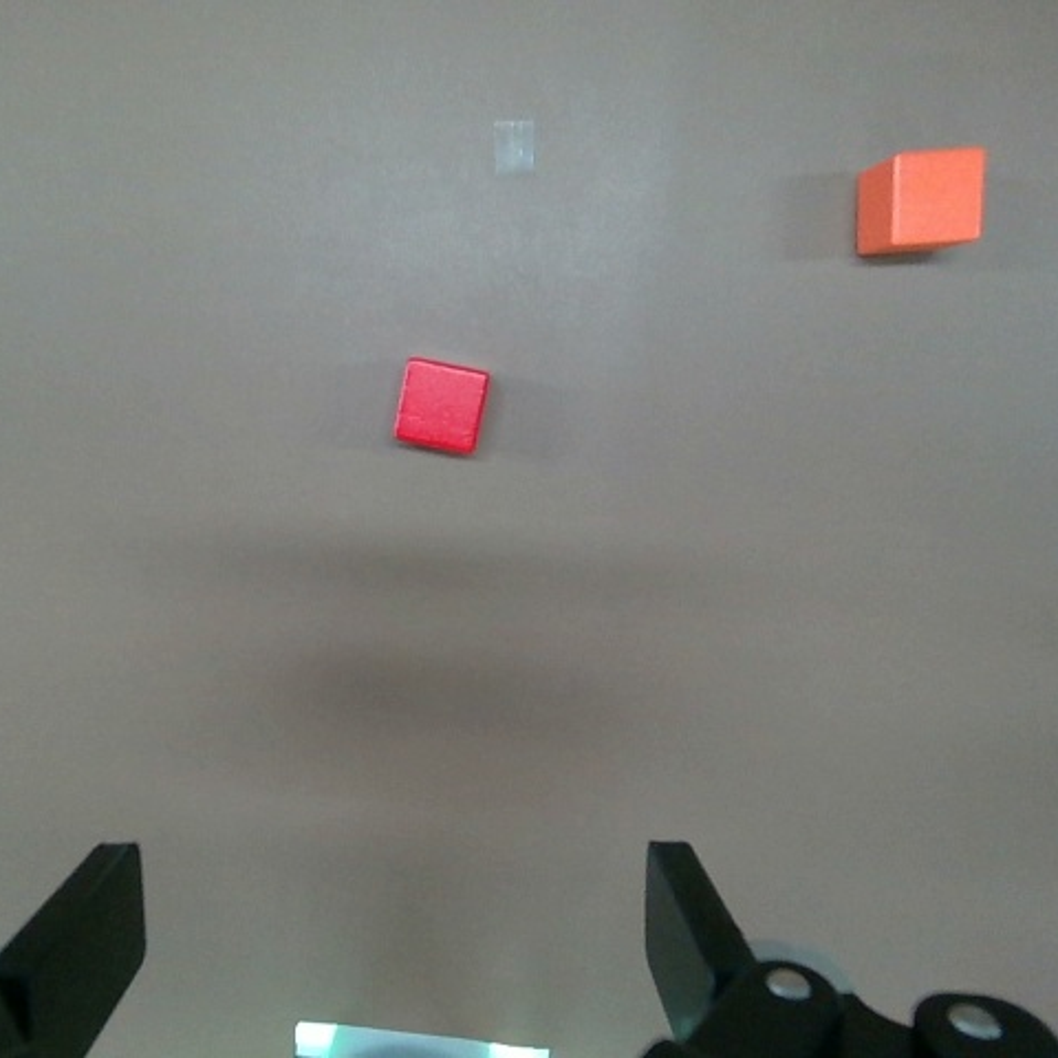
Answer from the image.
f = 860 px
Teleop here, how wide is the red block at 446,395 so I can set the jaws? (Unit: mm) 48 millimetres.
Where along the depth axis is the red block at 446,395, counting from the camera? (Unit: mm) 505 millimetres.
